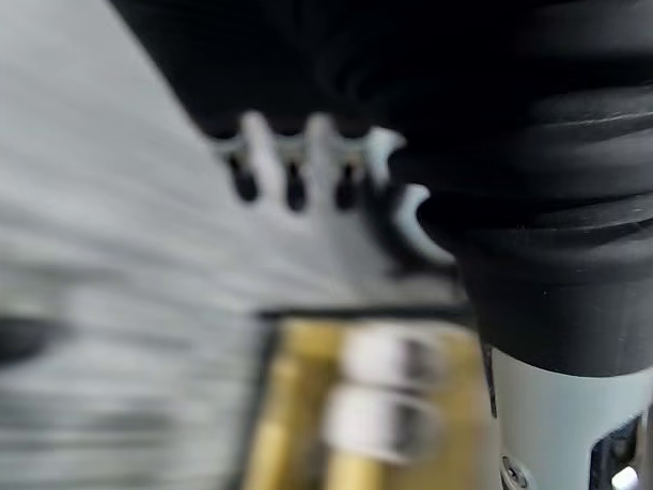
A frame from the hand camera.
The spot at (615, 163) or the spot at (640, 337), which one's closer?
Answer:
spot at (615, 163)
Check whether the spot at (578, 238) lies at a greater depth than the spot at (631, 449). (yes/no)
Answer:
no
